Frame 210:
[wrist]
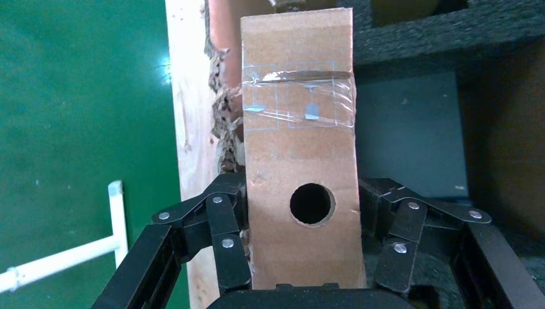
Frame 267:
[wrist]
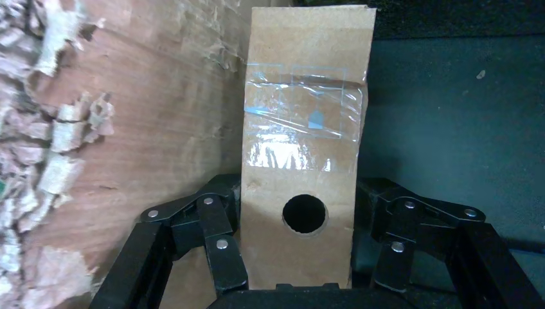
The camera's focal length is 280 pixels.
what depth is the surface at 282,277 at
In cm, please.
13.1 cm.
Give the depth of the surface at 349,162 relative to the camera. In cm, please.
12.6 cm.
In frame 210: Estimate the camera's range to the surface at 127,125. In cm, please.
38.5 cm.
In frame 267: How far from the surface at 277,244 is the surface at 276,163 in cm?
3.8 cm.
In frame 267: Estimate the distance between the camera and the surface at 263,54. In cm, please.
12.8 cm.
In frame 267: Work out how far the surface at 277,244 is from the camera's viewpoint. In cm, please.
13.2 cm.
